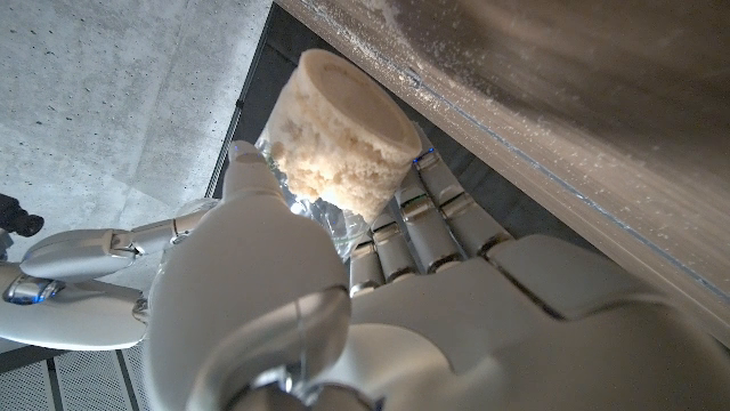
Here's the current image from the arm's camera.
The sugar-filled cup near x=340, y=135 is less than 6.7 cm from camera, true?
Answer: no
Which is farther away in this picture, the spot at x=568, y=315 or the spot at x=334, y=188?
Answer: the spot at x=334, y=188
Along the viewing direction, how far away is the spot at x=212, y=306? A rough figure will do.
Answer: 5 cm
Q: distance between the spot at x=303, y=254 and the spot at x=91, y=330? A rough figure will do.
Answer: 28 cm
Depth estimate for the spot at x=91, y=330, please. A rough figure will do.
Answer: 21 cm
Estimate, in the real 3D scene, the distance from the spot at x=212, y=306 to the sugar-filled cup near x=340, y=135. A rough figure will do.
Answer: 7 cm
